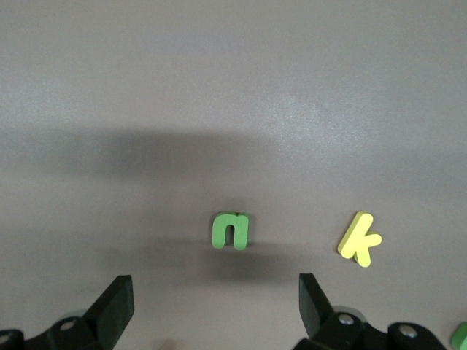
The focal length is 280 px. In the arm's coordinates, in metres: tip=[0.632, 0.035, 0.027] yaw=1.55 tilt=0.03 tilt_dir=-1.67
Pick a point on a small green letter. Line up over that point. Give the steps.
Small green letter: at (224, 220)
Where the gripper would land: (220, 256)
Offset right in the picture ≈ 0.003 m
Offset up in the picture ≈ 0.027 m
Picture right, in the arm's axes = (cos(yaw), sin(yaw)) = (cos(1.55), sin(1.55)) = (0.021, 1.000)
Picture up, in the arm's axes = (-sin(yaw), cos(yaw)) = (-1.000, 0.021)
Move = offset right × picture right + offset up × picture up = 0.003 × (0.021, 1.000) + 0.027 × (-1.000, 0.021) = (-0.027, 0.004) m
New position = tip + move = (0.632, 0.035) + (-0.027, 0.004) = (0.605, 0.039) m
Length of the move = √((-0.027)² + 0.004²) = 0.027 m
Already lined up (within 0.02 m)? 0.027 ≥ 0.02, so no
